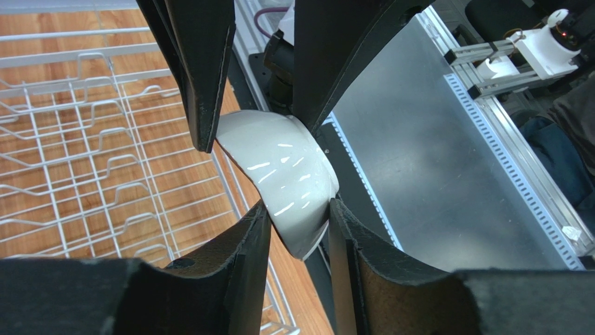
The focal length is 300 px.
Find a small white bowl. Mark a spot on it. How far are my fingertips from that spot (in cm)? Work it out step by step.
Where the fingertips would meet: at (300, 209), depth ≈ 14.9 cm
Small white bowl: at (265, 138), depth ≈ 13.8 cm
Forward = object depth - fingertip depth = 13.8 - 14.9 = -1.1 cm
Right of the fingertips ≈ -1.6 cm
Down from the fingertips ≈ -3.3 cm
Total distance = √(forward² + right² + down²) = √((-1.1)² + (-1.6)² + (-3.3)²) = 3.8 cm
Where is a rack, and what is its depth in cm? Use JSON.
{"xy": [87, 156], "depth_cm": 42.2}
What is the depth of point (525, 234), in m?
0.602
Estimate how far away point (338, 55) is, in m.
0.126
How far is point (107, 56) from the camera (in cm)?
39.2
